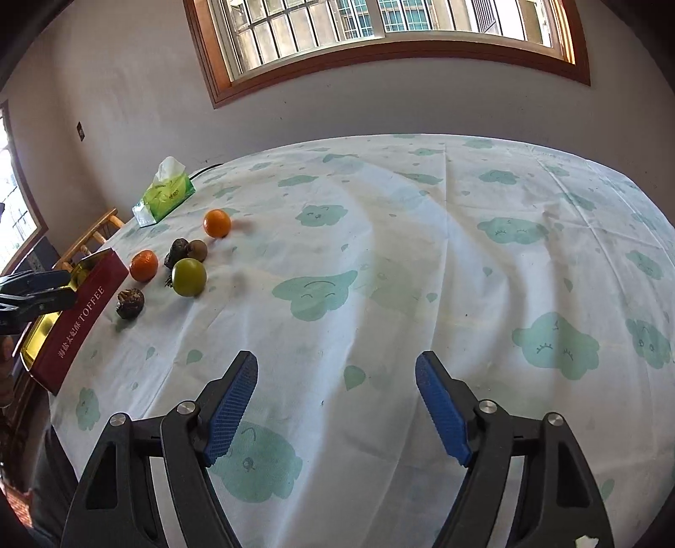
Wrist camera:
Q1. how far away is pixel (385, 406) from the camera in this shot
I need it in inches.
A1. I'd say 4.7 inches.

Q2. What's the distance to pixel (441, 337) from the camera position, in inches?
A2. About 5.5 inches.

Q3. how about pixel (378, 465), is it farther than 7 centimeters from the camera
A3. Yes

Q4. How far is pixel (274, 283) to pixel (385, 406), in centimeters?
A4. Somewhere around 13.2 centimeters.

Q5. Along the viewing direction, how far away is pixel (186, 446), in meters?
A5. Looks like 0.053 meters.

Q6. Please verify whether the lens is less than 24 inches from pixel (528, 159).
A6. Yes

